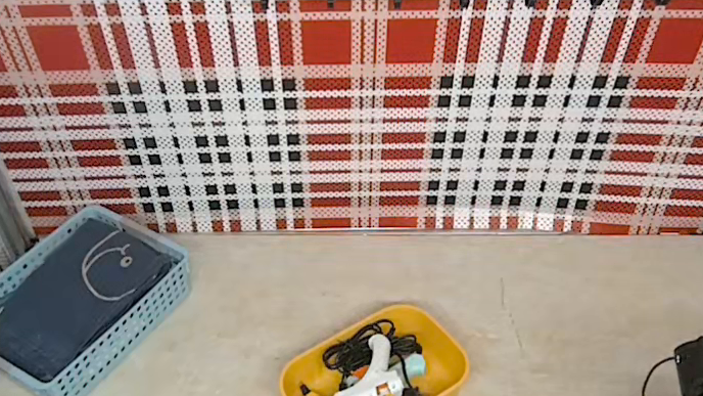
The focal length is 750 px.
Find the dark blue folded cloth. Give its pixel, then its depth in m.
(100, 267), 1.093 m
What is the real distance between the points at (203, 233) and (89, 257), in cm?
23.4
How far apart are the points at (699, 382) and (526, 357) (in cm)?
38.7
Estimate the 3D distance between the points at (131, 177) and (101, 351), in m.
0.325
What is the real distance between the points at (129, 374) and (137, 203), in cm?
32.0
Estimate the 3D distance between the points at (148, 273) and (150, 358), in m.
0.124
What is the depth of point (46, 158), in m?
1.167
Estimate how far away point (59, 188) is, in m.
1.216
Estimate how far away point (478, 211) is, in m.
1.276
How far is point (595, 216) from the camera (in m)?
1.271
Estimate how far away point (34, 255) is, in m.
1.120
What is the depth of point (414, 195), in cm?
124.8
